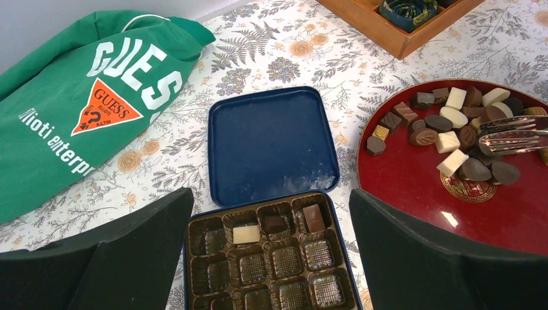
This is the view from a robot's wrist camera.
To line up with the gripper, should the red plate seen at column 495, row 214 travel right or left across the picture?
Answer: left
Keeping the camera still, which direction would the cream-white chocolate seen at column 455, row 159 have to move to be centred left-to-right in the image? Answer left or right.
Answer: left
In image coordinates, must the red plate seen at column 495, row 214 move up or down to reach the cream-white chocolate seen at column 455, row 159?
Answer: up
